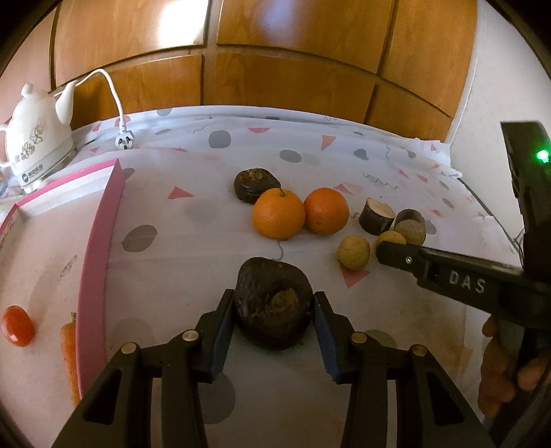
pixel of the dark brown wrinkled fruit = (273, 310)
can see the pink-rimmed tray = yep
